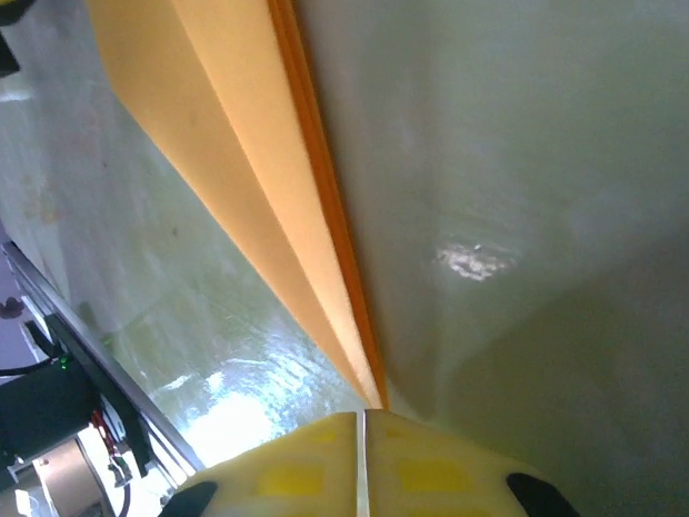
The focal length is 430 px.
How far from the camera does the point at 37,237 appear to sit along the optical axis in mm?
354

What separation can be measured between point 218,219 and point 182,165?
0.067 ft

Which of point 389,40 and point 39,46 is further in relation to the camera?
point 39,46

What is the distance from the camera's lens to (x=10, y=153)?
31.6cm

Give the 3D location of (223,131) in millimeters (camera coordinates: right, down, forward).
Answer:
(-28, -30, 102)

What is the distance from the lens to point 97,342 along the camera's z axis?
31.8cm

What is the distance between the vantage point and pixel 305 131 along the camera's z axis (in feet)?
0.264

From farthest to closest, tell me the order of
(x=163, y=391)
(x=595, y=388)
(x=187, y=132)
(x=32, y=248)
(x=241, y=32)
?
(x=32, y=248)
(x=163, y=391)
(x=187, y=132)
(x=241, y=32)
(x=595, y=388)

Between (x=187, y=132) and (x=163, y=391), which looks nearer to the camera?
(x=187, y=132)

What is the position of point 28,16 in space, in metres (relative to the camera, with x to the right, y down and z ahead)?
(-0.133, -0.102, 0.183)

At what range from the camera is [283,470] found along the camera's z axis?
0.069m

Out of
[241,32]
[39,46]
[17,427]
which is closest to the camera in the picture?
[241,32]

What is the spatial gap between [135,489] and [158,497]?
2.05 inches

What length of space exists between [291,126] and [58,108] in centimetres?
17.1

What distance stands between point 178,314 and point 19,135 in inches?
7.79

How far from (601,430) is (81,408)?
38.8 centimetres

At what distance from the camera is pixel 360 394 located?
0.311 ft

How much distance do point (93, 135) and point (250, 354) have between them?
11.3cm

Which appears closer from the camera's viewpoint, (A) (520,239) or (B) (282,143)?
(A) (520,239)

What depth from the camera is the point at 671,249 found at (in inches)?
1.90

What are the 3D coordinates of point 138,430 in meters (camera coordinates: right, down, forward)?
(-0.148, 0.124, 0.310)

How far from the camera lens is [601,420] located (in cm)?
6.1

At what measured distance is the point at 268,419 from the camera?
0.144 m
